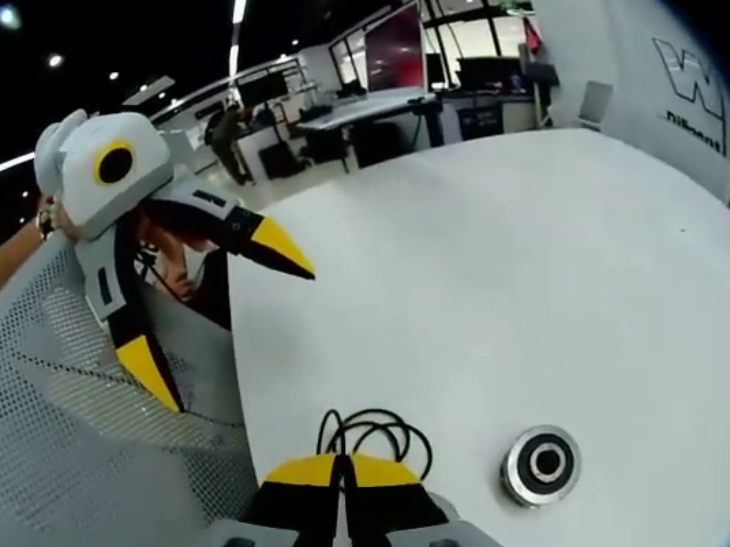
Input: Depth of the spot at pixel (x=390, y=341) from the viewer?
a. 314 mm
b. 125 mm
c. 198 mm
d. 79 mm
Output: c
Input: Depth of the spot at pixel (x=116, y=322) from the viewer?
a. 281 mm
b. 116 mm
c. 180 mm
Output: b
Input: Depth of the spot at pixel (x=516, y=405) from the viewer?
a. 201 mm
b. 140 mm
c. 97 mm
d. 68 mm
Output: b
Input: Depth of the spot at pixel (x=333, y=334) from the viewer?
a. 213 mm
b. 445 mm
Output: a
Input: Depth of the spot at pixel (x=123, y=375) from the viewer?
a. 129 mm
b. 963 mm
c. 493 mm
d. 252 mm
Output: a
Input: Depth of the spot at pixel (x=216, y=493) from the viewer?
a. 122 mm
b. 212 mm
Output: a
